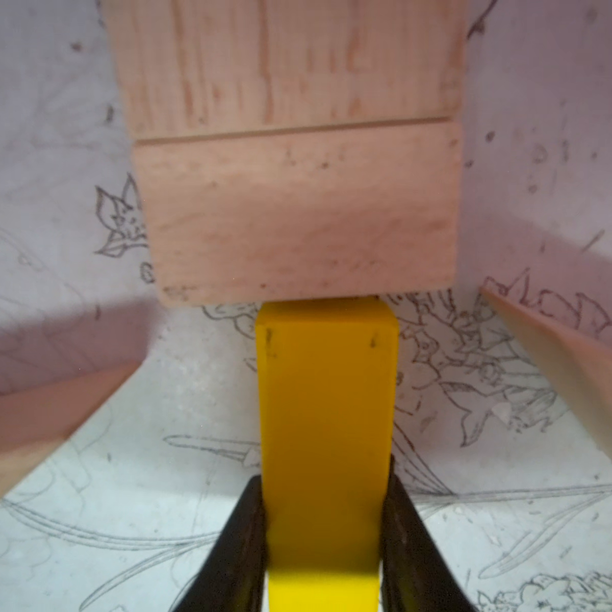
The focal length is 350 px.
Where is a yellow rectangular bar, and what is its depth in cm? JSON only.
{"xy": [326, 342], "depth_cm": 7.1}
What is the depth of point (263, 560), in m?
0.086
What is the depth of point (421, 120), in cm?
6.1
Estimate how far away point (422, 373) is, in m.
0.090
